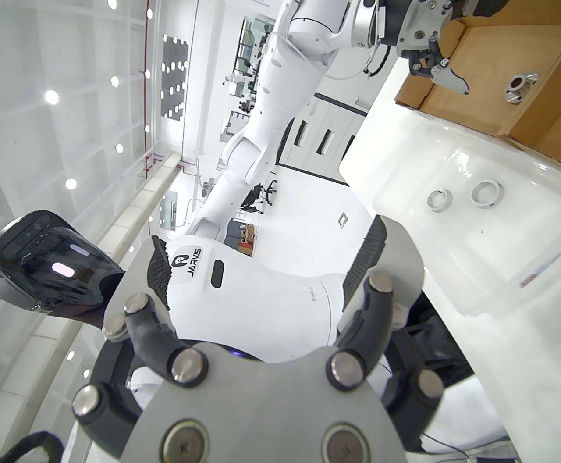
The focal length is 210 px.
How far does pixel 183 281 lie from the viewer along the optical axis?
1.266 feet

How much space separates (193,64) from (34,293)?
574.6cm

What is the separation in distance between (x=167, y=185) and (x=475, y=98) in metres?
6.18

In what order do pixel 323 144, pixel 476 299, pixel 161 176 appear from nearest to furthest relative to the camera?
pixel 476 299, pixel 323 144, pixel 161 176

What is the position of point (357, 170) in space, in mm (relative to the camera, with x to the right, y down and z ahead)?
(330, -201, 773)

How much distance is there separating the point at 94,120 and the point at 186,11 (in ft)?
9.84

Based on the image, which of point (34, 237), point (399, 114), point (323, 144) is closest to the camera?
point (34, 237)

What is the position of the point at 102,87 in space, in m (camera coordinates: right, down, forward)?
(-3.102, -2.580, 3.790)

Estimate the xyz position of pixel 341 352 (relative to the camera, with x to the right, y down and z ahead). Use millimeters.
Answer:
(20, 36, 57)

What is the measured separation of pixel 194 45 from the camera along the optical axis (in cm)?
440.4

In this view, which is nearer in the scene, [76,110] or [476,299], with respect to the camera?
[476,299]

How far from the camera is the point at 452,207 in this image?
0.39 metres

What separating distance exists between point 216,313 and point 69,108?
188.65 inches

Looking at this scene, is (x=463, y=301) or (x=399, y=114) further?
(x=399, y=114)

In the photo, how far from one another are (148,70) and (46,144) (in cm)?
292.9

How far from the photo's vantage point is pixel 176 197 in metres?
5.79

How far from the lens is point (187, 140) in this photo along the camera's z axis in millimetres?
5520

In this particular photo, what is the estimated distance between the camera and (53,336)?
309.2 centimetres

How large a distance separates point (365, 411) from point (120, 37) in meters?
6.04

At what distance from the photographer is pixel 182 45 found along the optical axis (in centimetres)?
458.3

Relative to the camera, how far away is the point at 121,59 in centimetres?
402.2

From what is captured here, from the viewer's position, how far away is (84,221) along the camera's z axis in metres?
4.07

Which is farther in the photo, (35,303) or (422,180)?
(422,180)
